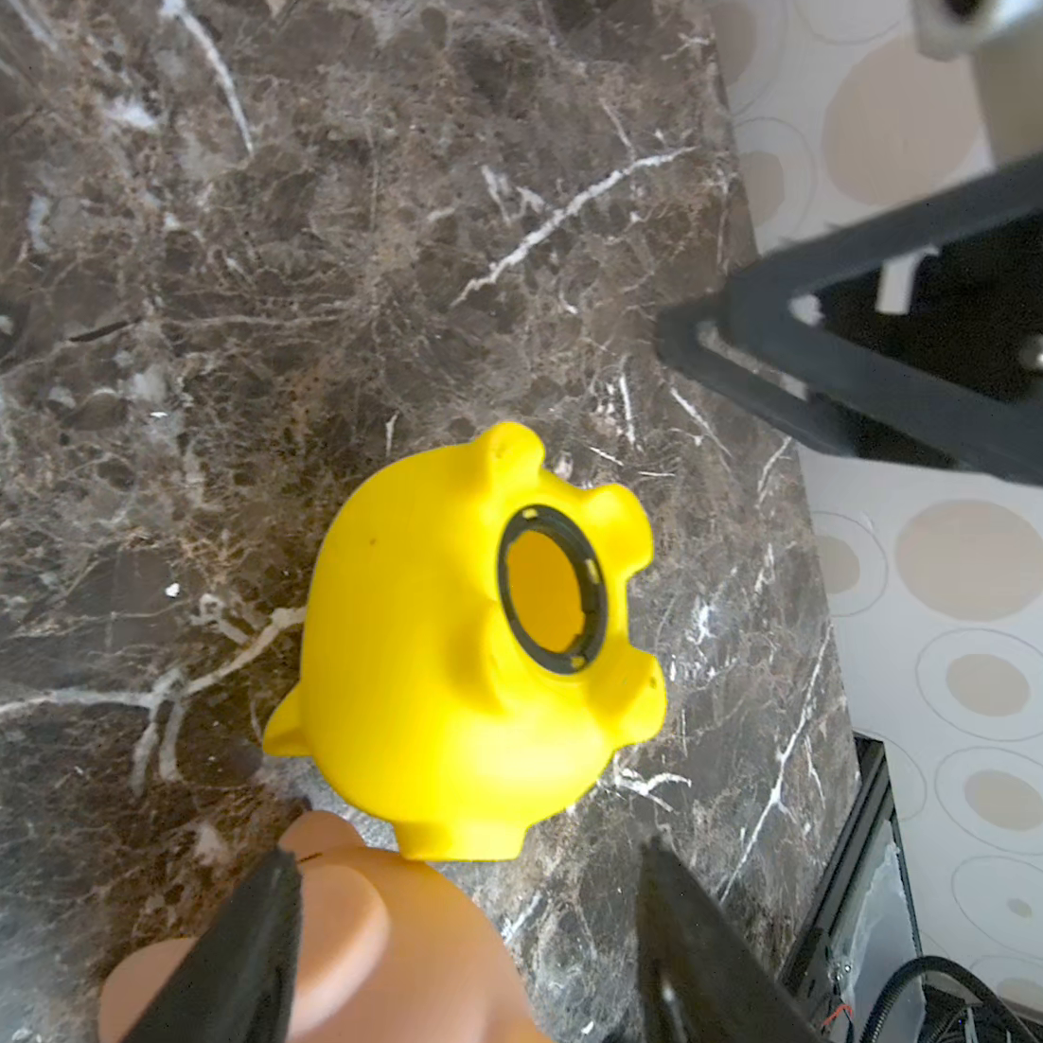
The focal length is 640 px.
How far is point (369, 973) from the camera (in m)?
0.147
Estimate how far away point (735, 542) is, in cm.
45.6
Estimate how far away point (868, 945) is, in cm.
57.7
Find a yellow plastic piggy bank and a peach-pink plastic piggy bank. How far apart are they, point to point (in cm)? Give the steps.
Yellow plastic piggy bank: pixel (466, 704), depth ≈ 15.7 cm
Peach-pink plastic piggy bank: pixel (409, 996), depth ≈ 14.6 cm
Offset across the image ≈ 6.2 cm
Depth offset = 15.7 - 14.6 = 1.1 cm
Total distance = √(offset across the image² + depth offset²) = √(6.2² + 1.1²) = 6.3 cm
